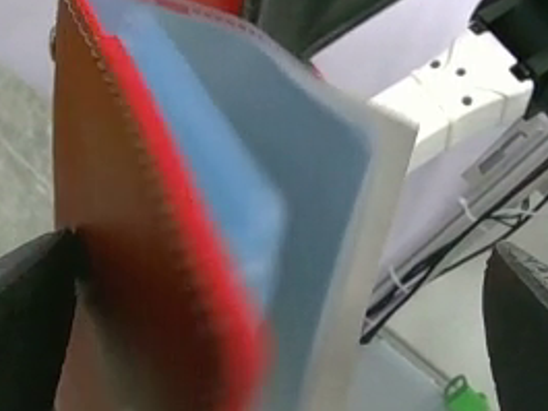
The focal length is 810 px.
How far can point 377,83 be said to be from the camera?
0.806 metres

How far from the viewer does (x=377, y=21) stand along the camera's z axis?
0.778 metres

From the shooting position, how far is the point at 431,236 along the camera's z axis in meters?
0.866

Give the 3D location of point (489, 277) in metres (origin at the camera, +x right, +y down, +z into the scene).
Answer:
(0.039, 0.013, 0.146)

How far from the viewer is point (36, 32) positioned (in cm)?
77.8

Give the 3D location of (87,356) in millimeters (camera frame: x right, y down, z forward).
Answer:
(-33, 27, 146)

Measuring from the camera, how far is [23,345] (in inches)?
4.90

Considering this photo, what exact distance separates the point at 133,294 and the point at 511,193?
0.751 meters

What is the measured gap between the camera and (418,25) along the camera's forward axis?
2.556 ft

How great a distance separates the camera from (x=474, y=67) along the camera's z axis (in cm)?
53.8

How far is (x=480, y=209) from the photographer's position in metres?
0.833

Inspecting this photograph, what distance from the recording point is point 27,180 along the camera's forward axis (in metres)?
0.645

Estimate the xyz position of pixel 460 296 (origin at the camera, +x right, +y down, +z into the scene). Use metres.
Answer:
(0.233, 0.113, 1.010)
